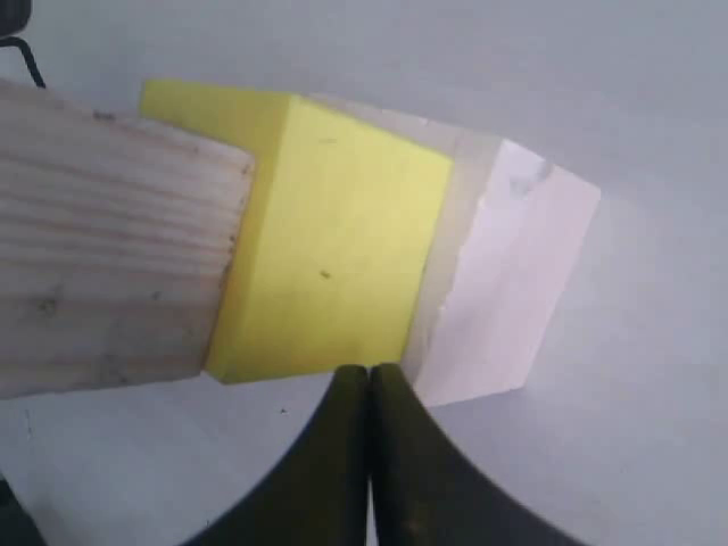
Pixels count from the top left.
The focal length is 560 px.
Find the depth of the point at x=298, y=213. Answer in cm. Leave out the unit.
11.8

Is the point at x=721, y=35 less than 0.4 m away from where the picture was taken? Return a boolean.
True

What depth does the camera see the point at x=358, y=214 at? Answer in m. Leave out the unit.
0.131

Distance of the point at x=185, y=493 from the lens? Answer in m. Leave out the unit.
0.352

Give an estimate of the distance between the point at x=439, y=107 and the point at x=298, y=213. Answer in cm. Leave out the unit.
15.8

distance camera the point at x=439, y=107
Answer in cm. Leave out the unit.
25.6

